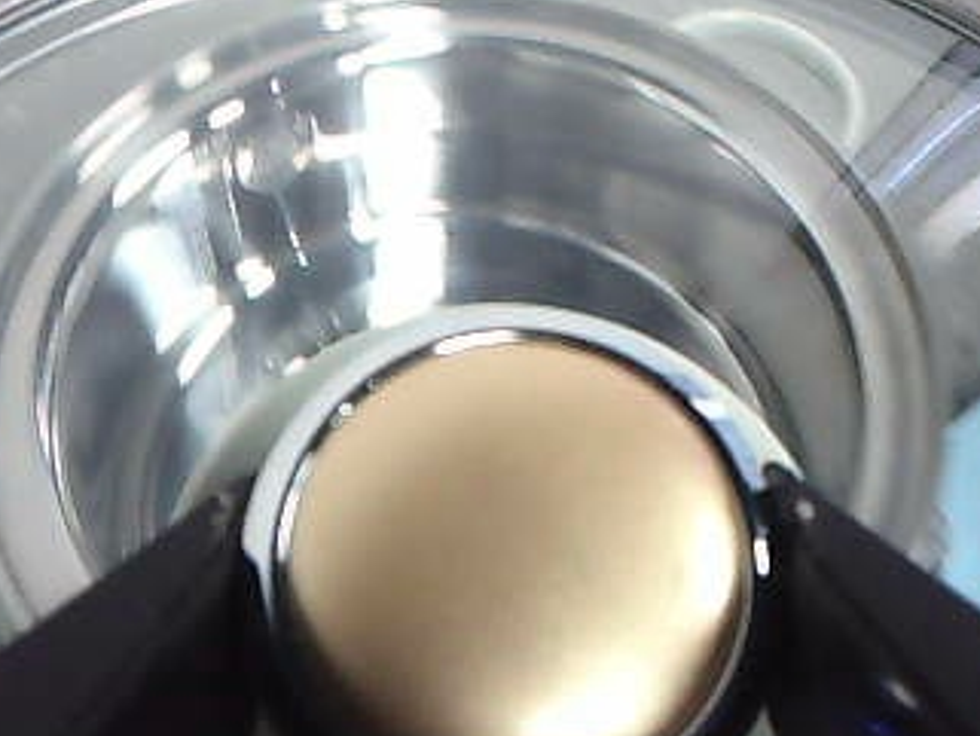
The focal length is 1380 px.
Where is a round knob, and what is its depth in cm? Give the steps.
Pixel: (520, 551)
Edge pixels: (295, 602), (748, 542)
Size in pixels = √((748 − 295)² + (602 − 542)²) = 457 px
Real size ≈ 3.6 cm
Depth = focal length × real size ÷ size in pixels = 1380 × 3.6 ÷ 457 = 10.9 cm
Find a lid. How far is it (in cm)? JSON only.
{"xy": [38, 300], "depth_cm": 34.8}
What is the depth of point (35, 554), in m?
0.310
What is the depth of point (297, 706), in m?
0.106
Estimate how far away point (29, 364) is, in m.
0.341
